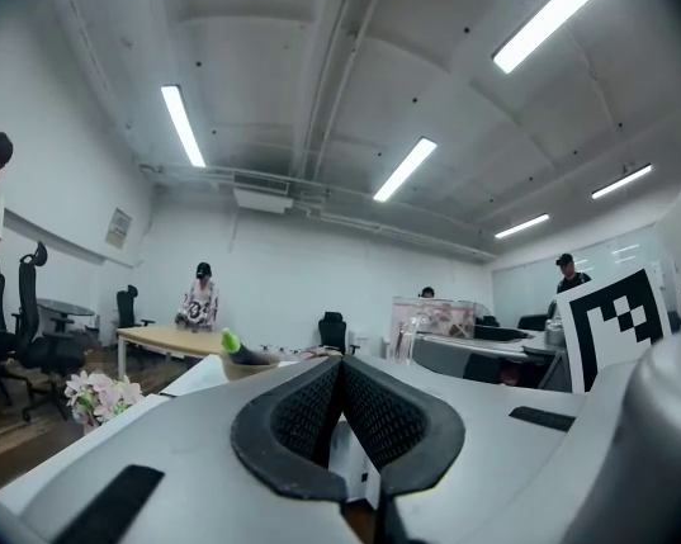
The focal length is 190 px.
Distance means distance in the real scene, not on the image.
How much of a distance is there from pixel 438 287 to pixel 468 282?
1.267 meters

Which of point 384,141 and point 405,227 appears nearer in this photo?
point 384,141

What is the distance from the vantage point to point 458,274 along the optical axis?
4.772 meters

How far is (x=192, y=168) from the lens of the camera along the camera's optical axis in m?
2.582

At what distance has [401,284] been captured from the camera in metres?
4.117

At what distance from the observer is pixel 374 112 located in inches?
82.68

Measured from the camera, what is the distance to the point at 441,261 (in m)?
4.647

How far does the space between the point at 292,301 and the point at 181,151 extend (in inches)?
128.70

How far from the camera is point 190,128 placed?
4.774 ft

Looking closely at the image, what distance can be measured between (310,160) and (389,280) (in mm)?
2851

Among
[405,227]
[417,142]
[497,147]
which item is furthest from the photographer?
[405,227]

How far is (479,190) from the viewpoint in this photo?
3.467 metres

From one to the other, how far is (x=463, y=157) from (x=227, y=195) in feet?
14.623

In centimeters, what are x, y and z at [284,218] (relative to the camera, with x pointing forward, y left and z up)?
(358.5, 109.3, 104.3)

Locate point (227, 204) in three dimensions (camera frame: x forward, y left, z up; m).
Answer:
(3.274, 2.196, 1.298)

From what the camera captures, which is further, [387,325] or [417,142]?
[387,325]

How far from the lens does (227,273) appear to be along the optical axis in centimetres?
308.3

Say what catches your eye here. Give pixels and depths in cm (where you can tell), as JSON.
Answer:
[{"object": "flowers", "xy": [97, 392]}, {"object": "bowl", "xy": [240, 369], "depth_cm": 27.1}]
